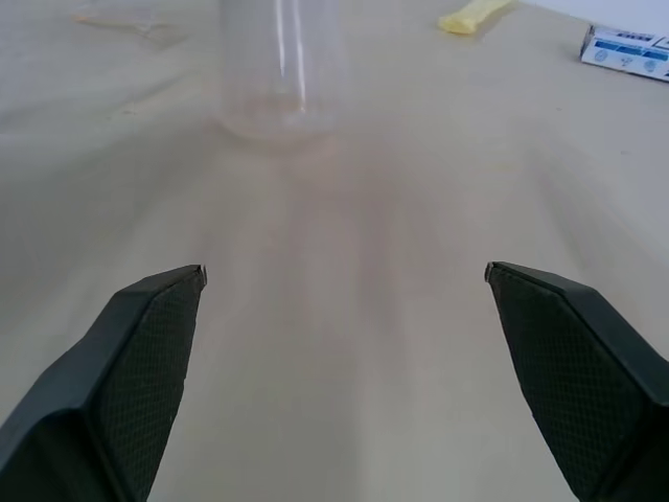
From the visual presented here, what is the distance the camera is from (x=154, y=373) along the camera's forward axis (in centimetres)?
7.1

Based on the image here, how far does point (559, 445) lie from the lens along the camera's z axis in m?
0.072

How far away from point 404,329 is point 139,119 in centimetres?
25.3

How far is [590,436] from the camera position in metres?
0.065

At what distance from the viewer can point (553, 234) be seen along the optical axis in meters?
0.258

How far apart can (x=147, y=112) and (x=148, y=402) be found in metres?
0.304

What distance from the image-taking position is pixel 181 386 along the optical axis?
84 millimetres

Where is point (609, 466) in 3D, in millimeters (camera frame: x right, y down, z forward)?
(42, 33, 61)

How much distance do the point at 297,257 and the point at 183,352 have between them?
5.50 inches

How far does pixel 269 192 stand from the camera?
0.264 metres

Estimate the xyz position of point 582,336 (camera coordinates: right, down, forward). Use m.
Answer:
(0.041, 0.014, 0.067)

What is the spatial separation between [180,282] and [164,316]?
11mm

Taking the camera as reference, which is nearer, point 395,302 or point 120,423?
point 120,423

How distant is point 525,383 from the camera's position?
0.276 feet

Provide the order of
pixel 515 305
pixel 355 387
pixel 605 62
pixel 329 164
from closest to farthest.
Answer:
pixel 515 305
pixel 355 387
pixel 329 164
pixel 605 62

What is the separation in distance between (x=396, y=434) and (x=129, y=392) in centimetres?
12.2

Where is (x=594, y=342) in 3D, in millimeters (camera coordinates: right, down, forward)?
(42, 15, 64)

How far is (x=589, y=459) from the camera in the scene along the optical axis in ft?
0.214

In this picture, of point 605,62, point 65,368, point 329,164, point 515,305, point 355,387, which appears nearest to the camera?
point 65,368

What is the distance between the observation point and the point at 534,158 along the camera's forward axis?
0.326 m

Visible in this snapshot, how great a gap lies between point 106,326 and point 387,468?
12.0 cm

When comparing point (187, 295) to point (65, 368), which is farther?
point (187, 295)

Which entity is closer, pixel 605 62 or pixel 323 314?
pixel 323 314
